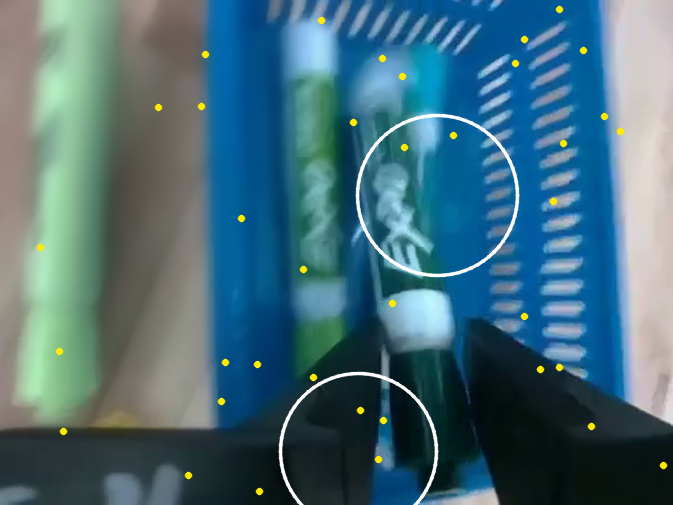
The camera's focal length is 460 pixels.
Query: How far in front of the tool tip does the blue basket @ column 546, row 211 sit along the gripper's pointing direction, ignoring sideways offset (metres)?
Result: 0.055 m
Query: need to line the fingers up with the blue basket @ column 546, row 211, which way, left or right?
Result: right
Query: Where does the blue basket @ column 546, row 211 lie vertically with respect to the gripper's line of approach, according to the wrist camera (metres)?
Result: up 0.015 m
